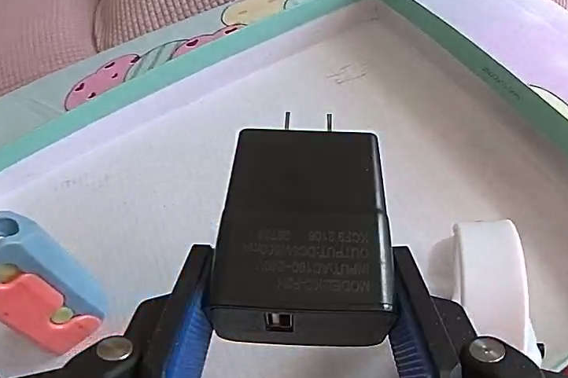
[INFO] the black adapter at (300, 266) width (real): 38 mm
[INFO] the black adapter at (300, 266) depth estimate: 100 mm
